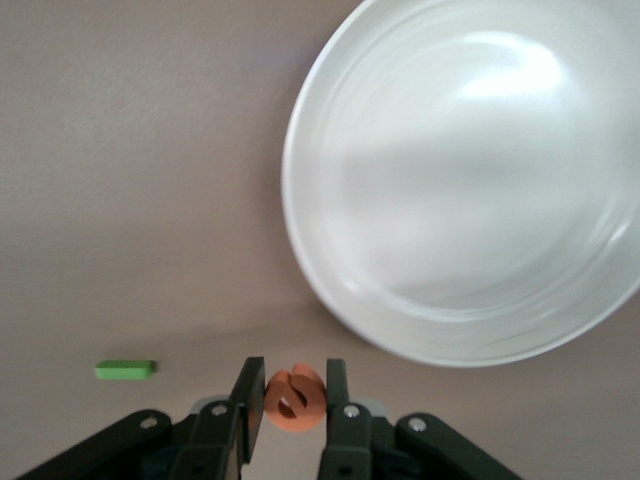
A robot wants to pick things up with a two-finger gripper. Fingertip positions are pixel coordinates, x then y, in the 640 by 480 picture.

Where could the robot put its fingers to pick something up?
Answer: [[123, 345], [130, 385]]

